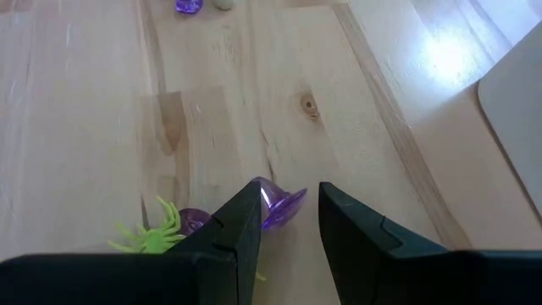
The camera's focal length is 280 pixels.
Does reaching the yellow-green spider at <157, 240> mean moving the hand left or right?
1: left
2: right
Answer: 1
